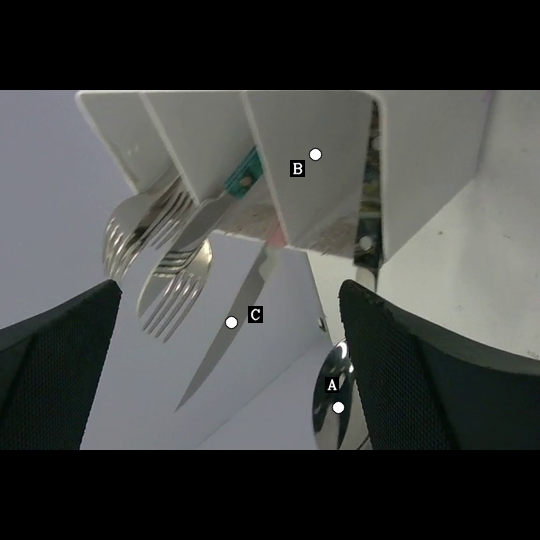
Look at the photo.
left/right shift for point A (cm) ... right by 5
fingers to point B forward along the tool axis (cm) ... 7
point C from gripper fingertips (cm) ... 7
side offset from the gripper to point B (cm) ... right by 4
